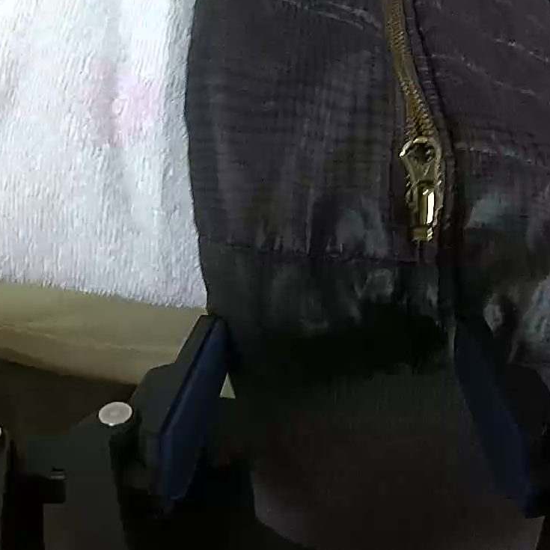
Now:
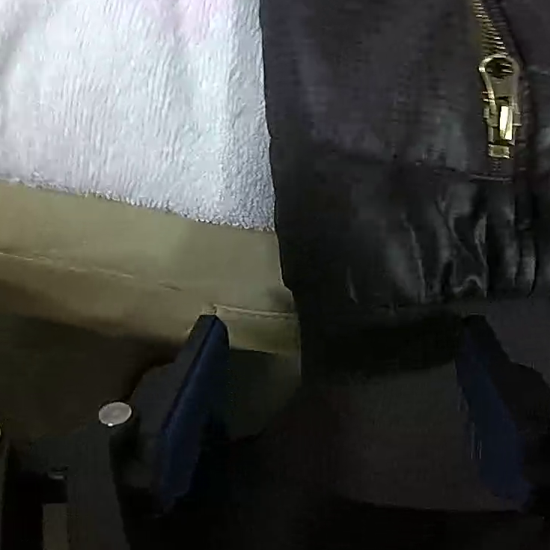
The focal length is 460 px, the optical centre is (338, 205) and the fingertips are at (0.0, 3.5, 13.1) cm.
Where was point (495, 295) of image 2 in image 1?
[421, 371]
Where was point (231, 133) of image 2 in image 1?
[168, 227]
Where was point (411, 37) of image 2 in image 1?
[334, 125]
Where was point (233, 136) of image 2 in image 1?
[170, 230]
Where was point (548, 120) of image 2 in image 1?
[475, 198]
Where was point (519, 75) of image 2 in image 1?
[443, 156]
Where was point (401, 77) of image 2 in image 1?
[322, 167]
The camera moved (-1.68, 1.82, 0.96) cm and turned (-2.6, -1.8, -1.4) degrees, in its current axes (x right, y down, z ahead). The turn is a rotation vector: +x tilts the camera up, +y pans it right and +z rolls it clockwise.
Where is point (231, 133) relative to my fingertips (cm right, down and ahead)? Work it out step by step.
Match in image 1: (168, 227)
Lens distortion: small
Without the rotation = (168, 227) rotated by (2.6, 1.8, 1.4) degrees = (184, 202)
Parallax in y = 202 − 133 = 69 px
Pixels from centre = 202 − 205 = -3 px
Depth = (focal length × move down − pixels from centre × move ahead) ÷ parallax = (460 × 1.82 − (-3) × 0.96) ÷ 69 = (837.2 − (-2.88)) ÷ 69 = 840.08 ÷ 69 = 12.2 cm
Right of the camera = (x − centre x) × depth ÷ focal length = (231 − 338) × 12.2 ÷ 460 = -2.8 cm
Down from the camera = (y − centre y) × depth ÷ focal length = (133 − 205) × 12.2 ÷ 460 = -1.9 cm
Offset = (right, down, depth) − fingertips = (-2.8, -1.9, 12.2) − (0.0, 3.5, 13.1) = (-2.8, -5.4, -0.9) cm
Between the fingers? no
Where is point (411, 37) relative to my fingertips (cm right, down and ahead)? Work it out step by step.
Match in image 1: (334, 125)
Lens distortion: too large to triangulate
Estimated depth ≈ 11.7 cm
Right of the camera ≈ 2.0 cm
Down from the camera ≈ -4.5 cm
Offset = (right, down, depth) − fingertips = (2.0, -4.5, 11.7) − (0.0, 3.5, 13.1) = (2.0, -8.0, -1.4) cm
Between the fingers? no
